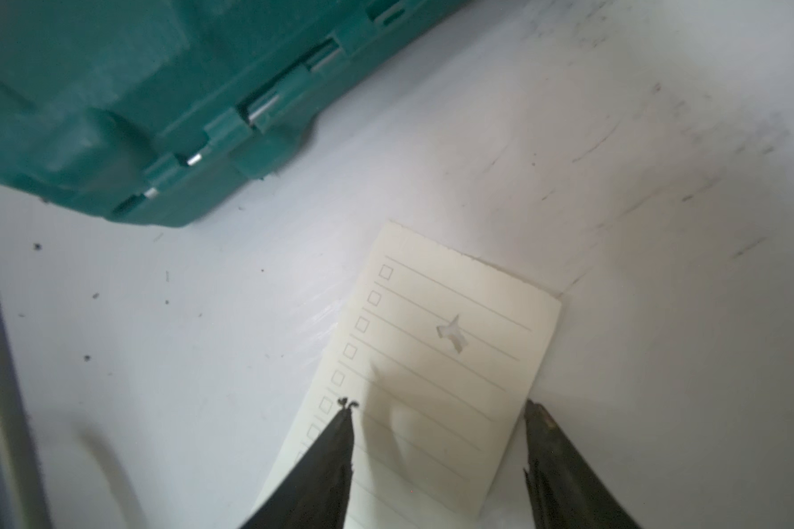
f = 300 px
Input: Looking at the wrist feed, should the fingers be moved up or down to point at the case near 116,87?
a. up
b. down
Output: a
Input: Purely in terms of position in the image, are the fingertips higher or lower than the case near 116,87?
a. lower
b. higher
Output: a
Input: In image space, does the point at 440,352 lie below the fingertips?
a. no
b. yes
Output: a
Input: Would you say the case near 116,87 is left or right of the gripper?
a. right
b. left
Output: b
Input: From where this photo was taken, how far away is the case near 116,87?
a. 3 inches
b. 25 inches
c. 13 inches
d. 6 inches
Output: a
